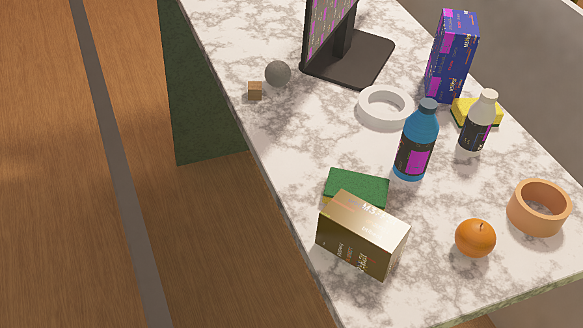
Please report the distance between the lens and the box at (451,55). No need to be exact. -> 111 cm
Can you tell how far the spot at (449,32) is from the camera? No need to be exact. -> 108 cm
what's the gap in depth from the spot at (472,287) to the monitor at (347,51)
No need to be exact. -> 42 cm
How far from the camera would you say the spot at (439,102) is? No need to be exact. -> 120 cm
